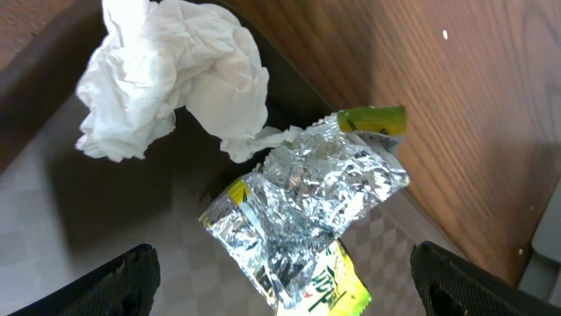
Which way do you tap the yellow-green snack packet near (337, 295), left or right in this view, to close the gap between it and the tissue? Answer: Left
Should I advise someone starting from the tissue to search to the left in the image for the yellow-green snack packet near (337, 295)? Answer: No
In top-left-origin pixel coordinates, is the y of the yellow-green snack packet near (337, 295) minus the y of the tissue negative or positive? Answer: Positive
